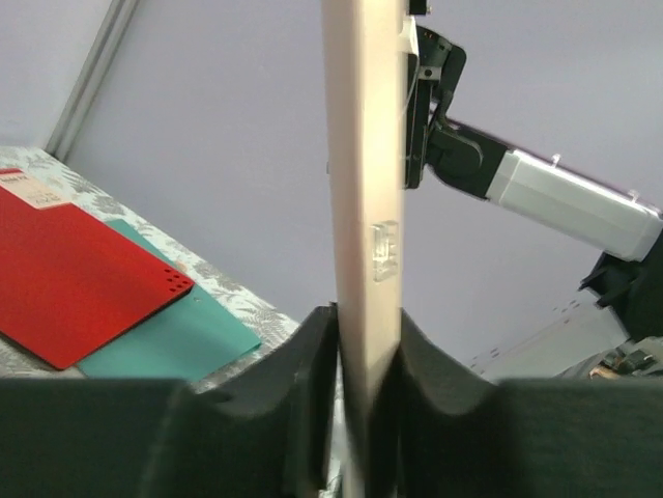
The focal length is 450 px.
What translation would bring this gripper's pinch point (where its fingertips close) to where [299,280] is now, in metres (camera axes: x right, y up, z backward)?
(-0.069, -0.040, -0.714)

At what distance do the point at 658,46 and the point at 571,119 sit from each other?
170 mm

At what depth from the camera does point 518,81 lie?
71.7 centimetres

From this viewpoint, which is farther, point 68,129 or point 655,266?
point 68,129

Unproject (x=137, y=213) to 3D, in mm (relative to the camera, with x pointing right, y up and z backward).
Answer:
(-372, 69, -887)

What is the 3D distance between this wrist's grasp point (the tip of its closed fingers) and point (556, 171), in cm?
35.1

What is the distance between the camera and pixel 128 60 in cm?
83.0

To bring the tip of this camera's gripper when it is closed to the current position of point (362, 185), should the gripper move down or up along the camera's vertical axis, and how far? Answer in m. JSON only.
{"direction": "up", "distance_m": 0.033}

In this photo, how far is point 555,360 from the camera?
0.47m

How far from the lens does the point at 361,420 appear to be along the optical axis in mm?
107

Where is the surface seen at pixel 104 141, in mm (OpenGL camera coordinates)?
(-426, 201, -870)

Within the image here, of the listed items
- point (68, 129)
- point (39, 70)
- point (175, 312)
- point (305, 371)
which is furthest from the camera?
point (68, 129)

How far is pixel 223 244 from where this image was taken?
0.87m

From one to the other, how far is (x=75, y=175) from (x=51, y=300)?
390 millimetres

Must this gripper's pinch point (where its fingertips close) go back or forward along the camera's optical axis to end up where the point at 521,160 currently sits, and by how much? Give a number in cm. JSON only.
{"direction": "forward", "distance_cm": 26.3}

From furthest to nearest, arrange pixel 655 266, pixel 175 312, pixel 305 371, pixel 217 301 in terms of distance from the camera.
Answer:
pixel 217 301, pixel 175 312, pixel 655 266, pixel 305 371

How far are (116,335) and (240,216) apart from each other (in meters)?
0.39

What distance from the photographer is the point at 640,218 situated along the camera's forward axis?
41.6 centimetres

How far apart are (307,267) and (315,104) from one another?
0.30 m

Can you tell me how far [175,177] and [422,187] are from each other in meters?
0.46

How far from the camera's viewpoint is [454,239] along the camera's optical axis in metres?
0.80

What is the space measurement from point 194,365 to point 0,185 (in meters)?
0.36

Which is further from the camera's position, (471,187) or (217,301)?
(217,301)

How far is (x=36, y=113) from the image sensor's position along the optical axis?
797 mm

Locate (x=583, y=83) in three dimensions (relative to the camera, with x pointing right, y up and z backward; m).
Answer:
(0.415, 0.273, -0.701)

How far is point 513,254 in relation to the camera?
2.575 feet

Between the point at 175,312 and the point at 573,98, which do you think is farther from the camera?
the point at 573,98
